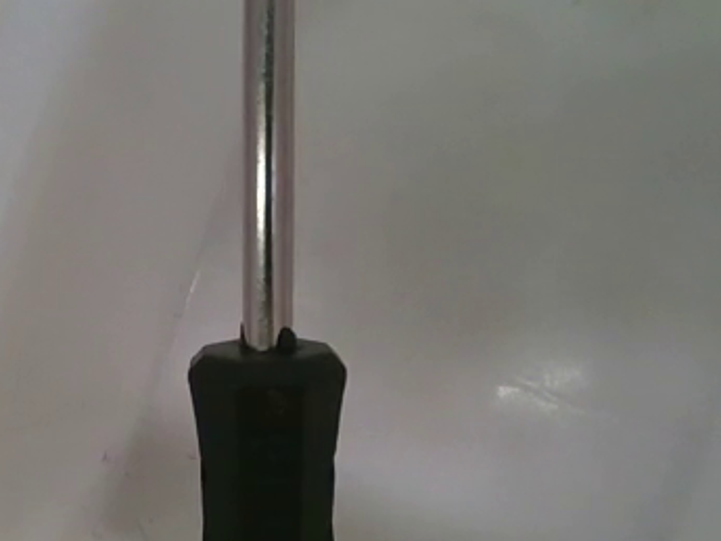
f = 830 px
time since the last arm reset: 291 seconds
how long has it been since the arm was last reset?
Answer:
it's been 291 seconds since the last arm reset.
The spot at (456,130) from the spot @ (540,230), distance in centimetres? Just the number.
Answer:
2.4
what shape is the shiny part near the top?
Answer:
long, straight, thin rod
What's the distance to the spot @ (540,230) from the camera position in centimetres? Just the number.
Answer:
15.7
Is distance camera to the screwdriver @ (264,481) smaller than 3.5 cm? Answer yes or no.
Answer:
no
Tell me the distance between the camera and the spot at (379,74). I need it in centimetres. Just the number.
Answer:
16.0
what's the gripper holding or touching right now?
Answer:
can't tell, no gripper in view
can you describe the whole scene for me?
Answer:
a tool that looks like a screwdriver, with a black handle and a shiny metal shaft, runs up the left half of the view. behind it is a plain pale grey or whitish surface with a few faint scratches and a bright reflection on the lower right. both ends of the tool are cut off by the frame.
